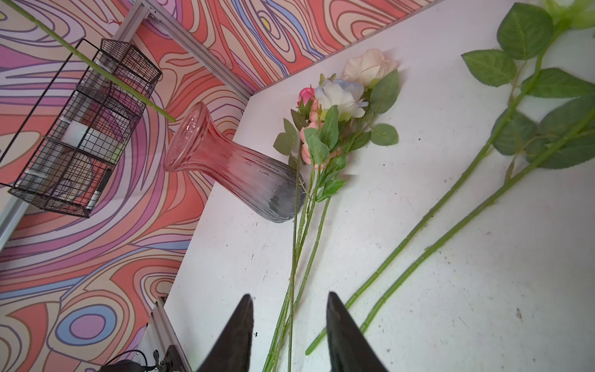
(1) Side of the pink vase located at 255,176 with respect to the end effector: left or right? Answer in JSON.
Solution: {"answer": "left"}
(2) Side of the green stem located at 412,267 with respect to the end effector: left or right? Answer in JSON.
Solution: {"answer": "right"}
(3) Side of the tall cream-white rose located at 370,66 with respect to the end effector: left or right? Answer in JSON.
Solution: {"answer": "right"}
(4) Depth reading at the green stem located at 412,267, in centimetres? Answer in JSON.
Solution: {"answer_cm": 22.5}
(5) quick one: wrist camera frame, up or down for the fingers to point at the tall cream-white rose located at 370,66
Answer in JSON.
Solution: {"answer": "up"}
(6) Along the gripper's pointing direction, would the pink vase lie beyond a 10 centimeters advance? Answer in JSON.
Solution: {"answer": true}
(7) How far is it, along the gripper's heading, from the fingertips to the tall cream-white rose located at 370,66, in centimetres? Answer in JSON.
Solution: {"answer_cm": 31.1}
